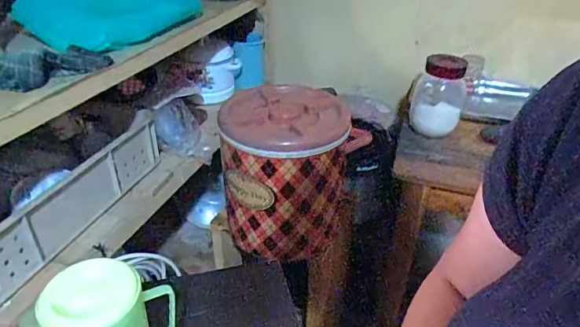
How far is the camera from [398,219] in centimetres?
101.2

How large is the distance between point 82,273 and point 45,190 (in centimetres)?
40.5

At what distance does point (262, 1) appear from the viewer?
54.97 inches

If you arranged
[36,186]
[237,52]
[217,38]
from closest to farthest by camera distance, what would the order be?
[36,186] → [217,38] → [237,52]

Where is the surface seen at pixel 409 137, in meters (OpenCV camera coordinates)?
(0.312, -0.069, 1.142)

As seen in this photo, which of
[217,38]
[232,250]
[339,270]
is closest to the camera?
[339,270]

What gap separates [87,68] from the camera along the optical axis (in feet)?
2.643

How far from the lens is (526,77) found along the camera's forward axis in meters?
1.433

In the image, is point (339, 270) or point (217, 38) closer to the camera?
point (339, 270)

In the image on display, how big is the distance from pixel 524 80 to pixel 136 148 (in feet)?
4.011

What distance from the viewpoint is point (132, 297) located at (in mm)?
520

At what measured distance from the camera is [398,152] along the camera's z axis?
1.113 m

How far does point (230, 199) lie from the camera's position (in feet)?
3.041

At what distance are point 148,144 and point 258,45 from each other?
59.8 centimetres

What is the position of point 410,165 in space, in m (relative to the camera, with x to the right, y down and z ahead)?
(0.296, 0.005, 1.075)

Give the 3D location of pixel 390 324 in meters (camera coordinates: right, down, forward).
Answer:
(0.238, 0.379, 1.033)

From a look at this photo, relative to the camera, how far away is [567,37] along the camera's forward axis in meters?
1.425

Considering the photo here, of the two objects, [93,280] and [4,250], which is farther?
[4,250]

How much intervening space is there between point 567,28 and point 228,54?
1.099 m

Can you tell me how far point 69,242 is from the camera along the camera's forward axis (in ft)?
2.999

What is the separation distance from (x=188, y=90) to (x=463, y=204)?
823 millimetres

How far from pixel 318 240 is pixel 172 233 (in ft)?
2.682

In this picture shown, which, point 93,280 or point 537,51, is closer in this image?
point 93,280
